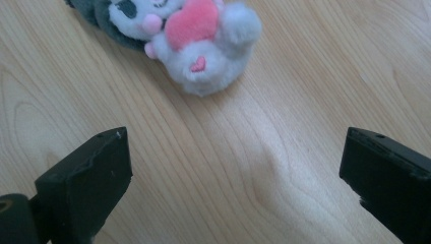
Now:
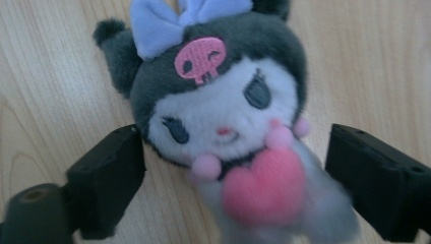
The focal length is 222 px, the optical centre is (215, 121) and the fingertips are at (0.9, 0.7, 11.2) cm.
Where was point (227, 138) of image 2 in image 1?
[161, 1]
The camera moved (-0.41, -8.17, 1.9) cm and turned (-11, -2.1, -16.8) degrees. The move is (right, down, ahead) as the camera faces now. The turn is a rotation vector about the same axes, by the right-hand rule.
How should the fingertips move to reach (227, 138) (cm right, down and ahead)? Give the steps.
Same point in image 1: (161, 1)
Lens distortion: small
With the camera's turn undone = (161, 1) rotated by (11, 2.1, 16.8) degrees = (211, -71)
Shift in y = -71 - 138 = -209 px
Pixels from centre = -71 - 121 = -192 px
Depth = (focal length * move down - pixels from centre * move ahead) / shift = (222 * (-8.17) - (-192) * 1.9) / (-209) = (-1813.74 - (-364.8)) / (-209) = -1448.94 / (-209) = 6.9 cm
Right of the camera = (x - centre x) * depth / focal length = (227 - 215) * 6.9 / 222 = 0.4 cm
Down from the camera = (y - centre y) * depth / focal length = (138 - 121) * 6.9 / 222 = 0.5 cm
From the fingertips = (right, down, depth) - fingertips = (0.4, 0.5, 6.9) - (0.9, 0.7, 11.2) = (-0.5, -0.2, -4.3) cm
Would closing now pinch that exact spot? maybe
